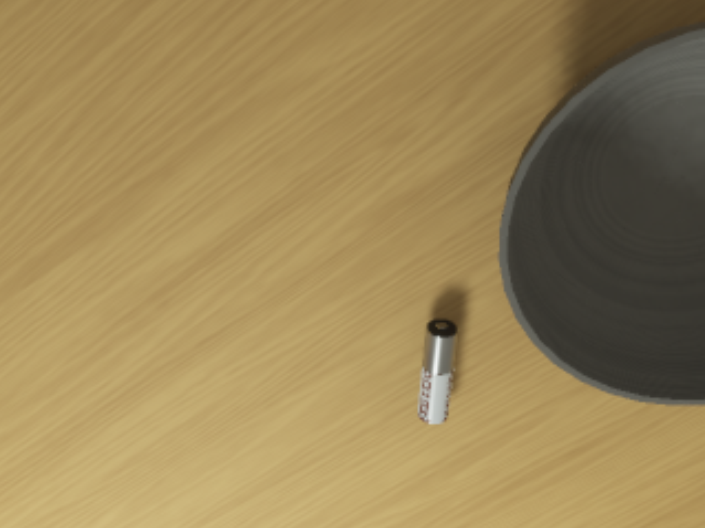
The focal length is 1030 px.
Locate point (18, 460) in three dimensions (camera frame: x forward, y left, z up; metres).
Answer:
(0.511, 0.167, -0.099)

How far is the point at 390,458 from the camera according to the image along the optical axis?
0.507 m

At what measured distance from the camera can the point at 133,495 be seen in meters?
0.523

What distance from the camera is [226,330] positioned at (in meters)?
0.467

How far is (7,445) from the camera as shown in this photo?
50.6 centimetres

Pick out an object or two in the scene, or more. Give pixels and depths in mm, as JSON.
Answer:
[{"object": "battery", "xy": [436, 370], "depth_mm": 459}]

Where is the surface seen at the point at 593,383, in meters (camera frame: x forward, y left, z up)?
(0.409, -0.094, -0.047)

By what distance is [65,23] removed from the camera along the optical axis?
1.283 feet

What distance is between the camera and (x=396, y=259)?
1.463ft

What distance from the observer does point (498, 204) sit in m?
0.431

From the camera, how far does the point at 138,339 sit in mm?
470
